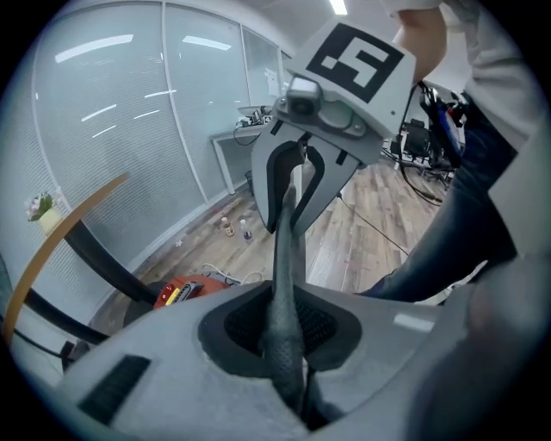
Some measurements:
**Question:** Estimate the camera's range to the orange vacuum cleaner at (182, 293).
**Answer:** 0.246 m

**Question:** Estimate the camera's range to the surface at (338, 257).
**Answer:** 0.790 m

**Question:** Estimate the camera's range to the surface at (331, 120).
**Answer:** 0.089 m

**Question:** Estimate the camera's range to the surface at (214, 258).
**Answer:** 0.877 m

**Question:** Estimate the camera's range to the surface at (366, 152).
**Answer:** 0.094 m

**Question:** Estimate the camera's range to the surface at (296, 109).
**Answer:** 0.093 m

**Question:** From this vantage point, how far off is the surface at (180, 215)?
**Answer:** 1.162 m

